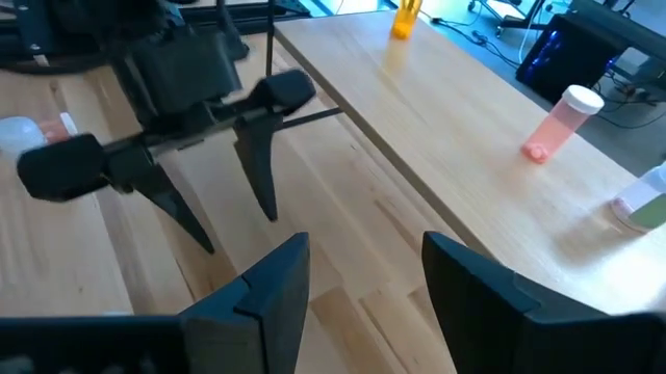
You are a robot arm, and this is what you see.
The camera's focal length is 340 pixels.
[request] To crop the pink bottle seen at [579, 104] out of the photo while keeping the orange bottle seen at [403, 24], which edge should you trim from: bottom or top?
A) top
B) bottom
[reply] B) bottom
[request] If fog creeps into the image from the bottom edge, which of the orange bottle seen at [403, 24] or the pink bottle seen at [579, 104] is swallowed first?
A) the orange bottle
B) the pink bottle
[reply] B) the pink bottle
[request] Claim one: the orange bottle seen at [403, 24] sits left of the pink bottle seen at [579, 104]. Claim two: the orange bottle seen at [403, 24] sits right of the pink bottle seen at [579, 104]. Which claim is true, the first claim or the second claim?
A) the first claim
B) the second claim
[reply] A) the first claim
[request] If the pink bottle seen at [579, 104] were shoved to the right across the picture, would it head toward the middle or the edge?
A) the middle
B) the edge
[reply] B) the edge
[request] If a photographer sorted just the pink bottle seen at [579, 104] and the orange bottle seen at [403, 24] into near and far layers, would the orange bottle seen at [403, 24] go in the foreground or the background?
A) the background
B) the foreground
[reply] A) the background
